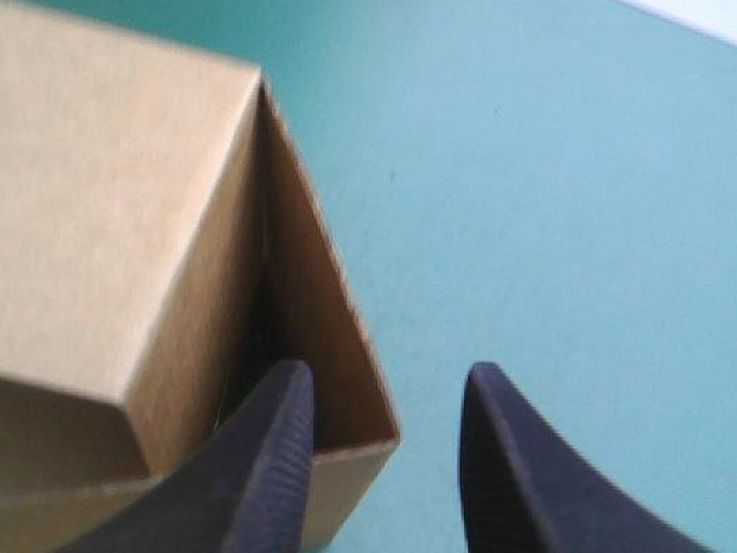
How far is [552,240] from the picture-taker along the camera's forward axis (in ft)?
1.337

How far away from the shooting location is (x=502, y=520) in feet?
0.301

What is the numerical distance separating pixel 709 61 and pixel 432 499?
14.57 inches

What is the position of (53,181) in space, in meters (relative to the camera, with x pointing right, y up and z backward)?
(-0.071, 0.022, -0.156)

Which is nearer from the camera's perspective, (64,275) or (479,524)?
(479,524)

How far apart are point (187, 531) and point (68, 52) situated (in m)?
0.141

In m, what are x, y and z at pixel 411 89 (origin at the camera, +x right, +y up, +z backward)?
(0.028, 0.121, -0.437)

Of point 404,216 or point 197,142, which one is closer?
point 197,142

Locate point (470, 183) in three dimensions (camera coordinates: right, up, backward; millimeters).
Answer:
(62, 57, -415)

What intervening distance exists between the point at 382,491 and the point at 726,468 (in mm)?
182

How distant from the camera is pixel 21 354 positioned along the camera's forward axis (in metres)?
0.139

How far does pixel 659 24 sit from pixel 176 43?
34.4 centimetres

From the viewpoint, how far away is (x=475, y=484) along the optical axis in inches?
4.24

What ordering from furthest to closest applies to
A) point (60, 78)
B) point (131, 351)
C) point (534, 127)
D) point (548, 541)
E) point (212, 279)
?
point (534, 127) > point (212, 279) > point (60, 78) > point (131, 351) > point (548, 541)

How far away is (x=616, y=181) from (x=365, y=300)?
0.602 feet

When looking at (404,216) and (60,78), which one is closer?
(60,78)

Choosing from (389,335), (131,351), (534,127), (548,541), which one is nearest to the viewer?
(548,541)

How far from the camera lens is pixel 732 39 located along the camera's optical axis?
1.636ft

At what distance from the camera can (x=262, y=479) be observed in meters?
0.083

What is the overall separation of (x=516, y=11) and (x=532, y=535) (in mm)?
467

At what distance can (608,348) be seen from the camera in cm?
38.4

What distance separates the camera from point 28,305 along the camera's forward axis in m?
0.144

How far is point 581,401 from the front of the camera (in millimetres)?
370
